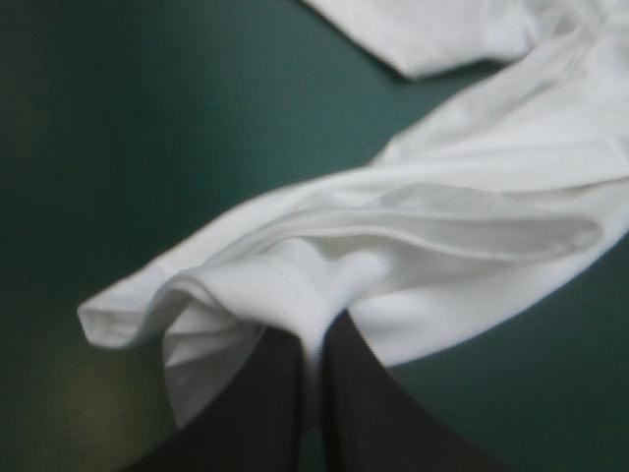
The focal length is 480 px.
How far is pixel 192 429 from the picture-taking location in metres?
0.07

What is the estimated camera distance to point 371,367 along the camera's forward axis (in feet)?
0.28

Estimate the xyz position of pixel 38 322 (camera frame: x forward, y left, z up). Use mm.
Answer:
(278, 154, -62)

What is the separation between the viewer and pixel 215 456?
0.06 meters

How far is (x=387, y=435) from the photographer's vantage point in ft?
0.22

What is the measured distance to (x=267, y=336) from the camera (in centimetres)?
9.8

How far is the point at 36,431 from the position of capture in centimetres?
27.0

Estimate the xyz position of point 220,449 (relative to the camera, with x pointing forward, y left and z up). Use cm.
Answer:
(6.2, 1.1, -3.0)

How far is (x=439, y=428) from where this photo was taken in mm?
69

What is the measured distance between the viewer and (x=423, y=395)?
0.28 metres

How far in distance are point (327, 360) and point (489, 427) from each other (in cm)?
22.8

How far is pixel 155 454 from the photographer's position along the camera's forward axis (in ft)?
0.20

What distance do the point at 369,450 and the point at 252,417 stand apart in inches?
0.72

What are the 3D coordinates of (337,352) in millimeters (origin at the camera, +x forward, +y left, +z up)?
(92, -5, -26)
